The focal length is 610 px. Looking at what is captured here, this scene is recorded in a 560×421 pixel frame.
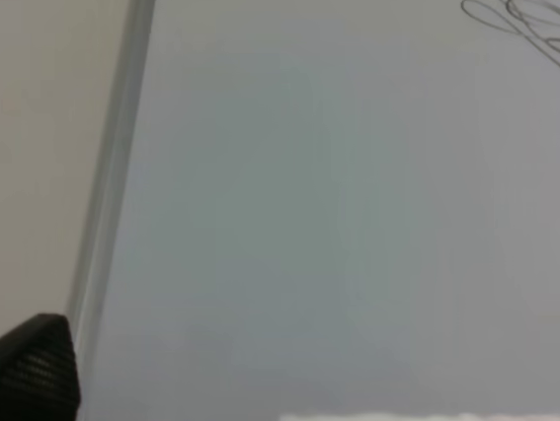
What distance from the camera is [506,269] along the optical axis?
0.390m

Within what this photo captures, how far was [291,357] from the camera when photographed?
36.8cm

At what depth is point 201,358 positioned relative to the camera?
372 mm

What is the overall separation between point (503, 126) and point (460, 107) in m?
0.034

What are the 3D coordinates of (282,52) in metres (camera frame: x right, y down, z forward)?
(0.002, -0.127, 0.496)

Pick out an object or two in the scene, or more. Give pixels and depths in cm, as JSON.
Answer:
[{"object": "notes", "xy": [531, 24], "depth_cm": 50.1}]

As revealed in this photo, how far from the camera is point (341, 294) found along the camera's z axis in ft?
1.271

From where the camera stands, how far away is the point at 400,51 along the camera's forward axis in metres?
0.490

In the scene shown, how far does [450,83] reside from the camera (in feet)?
1.543

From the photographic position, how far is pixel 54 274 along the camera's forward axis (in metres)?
0.421

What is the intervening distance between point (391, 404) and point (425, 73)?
25.5 cm

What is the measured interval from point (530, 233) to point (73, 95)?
0.367 metres

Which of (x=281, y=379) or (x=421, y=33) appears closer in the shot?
(x=281, y=379)

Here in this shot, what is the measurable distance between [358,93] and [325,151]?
60 millimetres

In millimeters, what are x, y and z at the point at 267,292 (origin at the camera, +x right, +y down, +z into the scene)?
(-8, 52, 391)

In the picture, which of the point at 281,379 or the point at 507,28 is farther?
the point at 507,28

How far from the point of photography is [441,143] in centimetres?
44.3
